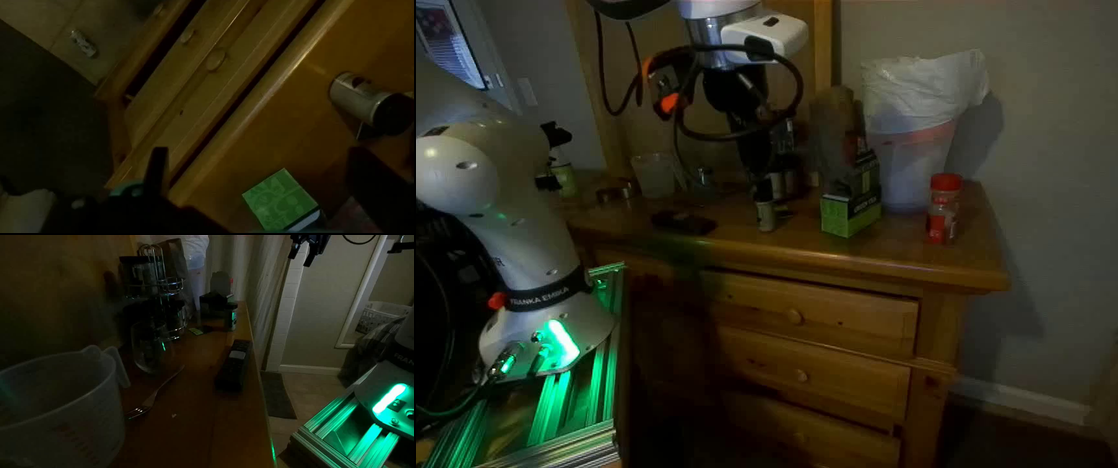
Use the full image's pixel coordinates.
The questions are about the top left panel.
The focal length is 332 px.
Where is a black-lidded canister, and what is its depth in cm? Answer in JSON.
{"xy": [359, 96], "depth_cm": 37.2}
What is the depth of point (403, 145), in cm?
50.1
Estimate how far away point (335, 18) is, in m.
0.375
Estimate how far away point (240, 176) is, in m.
0.441
